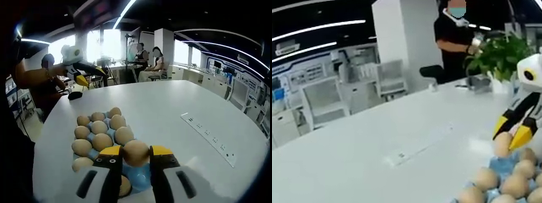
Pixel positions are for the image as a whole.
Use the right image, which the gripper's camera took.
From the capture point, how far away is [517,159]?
0.284 m

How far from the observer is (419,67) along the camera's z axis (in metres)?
3.445

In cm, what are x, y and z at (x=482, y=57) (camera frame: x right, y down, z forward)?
(38.0, -23.6, 84.9)

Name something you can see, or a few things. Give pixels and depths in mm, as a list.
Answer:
- egg (502, 145): 269 mm
- potted plant (501, 55): 761 mm
- tray (504, 166): 290 mm

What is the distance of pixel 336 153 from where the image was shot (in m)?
0.534

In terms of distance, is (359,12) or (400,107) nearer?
(400,107)

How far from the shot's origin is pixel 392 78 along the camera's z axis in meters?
3.050

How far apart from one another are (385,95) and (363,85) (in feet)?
1.266

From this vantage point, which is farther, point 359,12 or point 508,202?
point 359,12

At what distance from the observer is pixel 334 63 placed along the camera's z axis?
752.0 centimetres

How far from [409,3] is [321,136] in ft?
10.778

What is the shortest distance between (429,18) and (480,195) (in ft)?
12.466

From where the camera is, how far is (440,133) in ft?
1.793

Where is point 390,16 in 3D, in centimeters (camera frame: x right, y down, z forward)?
(-36.6, -177.9, 343.0)

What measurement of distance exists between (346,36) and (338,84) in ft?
18.273

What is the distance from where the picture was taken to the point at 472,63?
0.897 meters

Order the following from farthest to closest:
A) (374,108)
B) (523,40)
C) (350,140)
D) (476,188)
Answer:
(374,108) > (523,40) > (350,140) > (476,188)

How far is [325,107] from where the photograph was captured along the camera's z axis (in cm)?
184.2
